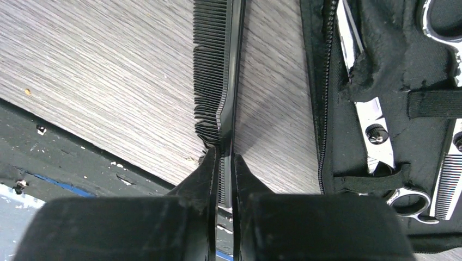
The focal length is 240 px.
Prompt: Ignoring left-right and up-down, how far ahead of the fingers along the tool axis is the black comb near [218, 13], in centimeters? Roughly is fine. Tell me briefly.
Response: 2 cm in the pointing direction.

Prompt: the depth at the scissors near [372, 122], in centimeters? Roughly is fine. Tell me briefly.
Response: Roughly 11 cm.

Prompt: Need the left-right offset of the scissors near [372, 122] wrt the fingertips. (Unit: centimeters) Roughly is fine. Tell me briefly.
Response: 7 cm to the right or so.

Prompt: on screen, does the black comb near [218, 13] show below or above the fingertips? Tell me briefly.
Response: The black comb near [218, 13] appears above the fingertips in the photo.

